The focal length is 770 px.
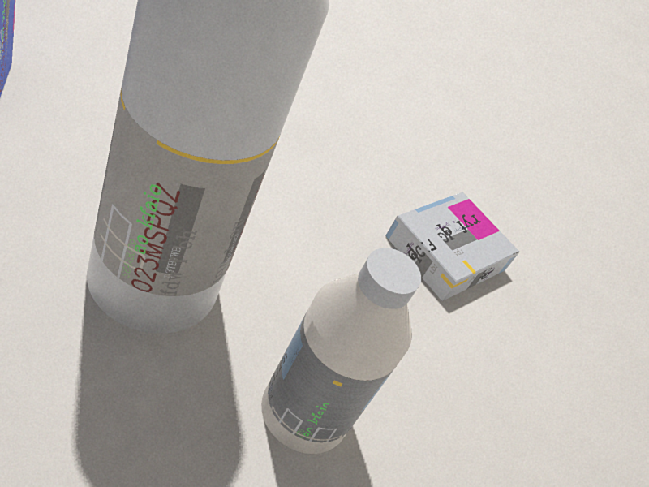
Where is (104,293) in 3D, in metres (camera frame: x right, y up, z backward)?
(-0.138, -0.031, -0.479)

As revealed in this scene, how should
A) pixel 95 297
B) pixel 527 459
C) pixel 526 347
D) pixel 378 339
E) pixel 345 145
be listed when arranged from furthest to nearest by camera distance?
pixel 345 145
pixel 526 347
pixel 527 459
pixel 95 297
pixel 378 339

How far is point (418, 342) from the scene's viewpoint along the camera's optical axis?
563mm

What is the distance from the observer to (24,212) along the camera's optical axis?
0.52 m

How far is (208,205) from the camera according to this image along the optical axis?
1.351 feet

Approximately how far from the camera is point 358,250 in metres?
0.61

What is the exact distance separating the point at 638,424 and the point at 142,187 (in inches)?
16.35

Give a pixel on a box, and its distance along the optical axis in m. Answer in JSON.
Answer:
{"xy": [452, 244], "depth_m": 0.609}

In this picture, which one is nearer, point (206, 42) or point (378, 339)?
point (206, 42)

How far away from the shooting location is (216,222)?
42.6cm

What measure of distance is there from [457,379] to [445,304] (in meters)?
0.07

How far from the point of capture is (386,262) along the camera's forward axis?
39.4cm

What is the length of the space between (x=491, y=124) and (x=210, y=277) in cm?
43.3

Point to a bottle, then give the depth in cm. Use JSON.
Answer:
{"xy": [341, 353], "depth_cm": 40.1}

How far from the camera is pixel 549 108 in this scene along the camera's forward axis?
2.831 feet

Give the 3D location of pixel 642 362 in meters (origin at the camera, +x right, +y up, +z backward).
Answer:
(0.262, -0.098, -0.632)

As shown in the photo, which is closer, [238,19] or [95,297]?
[238,19]

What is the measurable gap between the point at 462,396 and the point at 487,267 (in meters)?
0.11

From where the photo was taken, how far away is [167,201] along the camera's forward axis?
40.7 centimetres
